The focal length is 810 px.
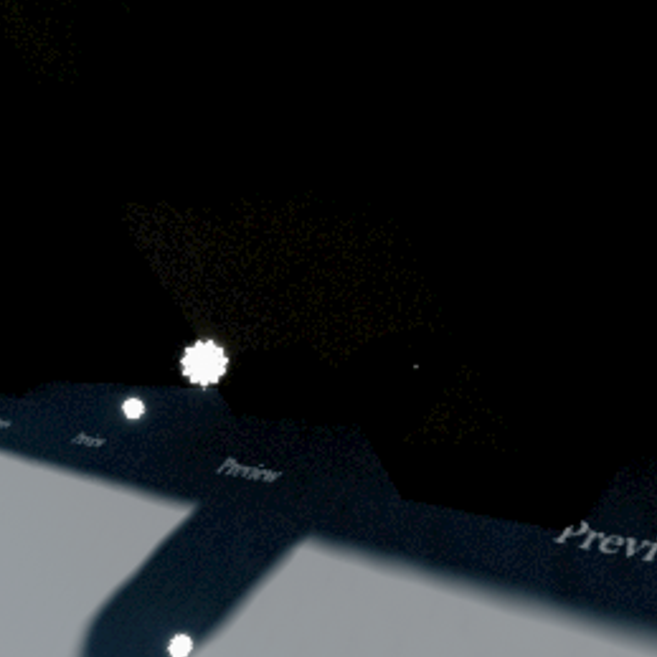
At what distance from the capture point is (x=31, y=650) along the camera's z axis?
4513 millimetres

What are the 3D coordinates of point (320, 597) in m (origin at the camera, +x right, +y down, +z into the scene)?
(-0.06, 1.24, 3.77)

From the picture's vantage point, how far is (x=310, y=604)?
3.76 metres

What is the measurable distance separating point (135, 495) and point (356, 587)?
2.44 metres

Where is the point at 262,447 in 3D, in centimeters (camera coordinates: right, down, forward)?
(-47, 80, 537)

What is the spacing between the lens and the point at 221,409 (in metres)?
6.24

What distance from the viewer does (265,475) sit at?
197 inches

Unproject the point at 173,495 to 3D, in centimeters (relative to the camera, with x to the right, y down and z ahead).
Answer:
(-107, 114, 539)

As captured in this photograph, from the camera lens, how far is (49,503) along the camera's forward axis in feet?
20.6

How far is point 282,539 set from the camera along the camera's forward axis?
14.2 feet

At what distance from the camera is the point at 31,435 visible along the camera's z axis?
26.5 ft

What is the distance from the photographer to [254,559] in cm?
428

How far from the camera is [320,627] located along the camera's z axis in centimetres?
360
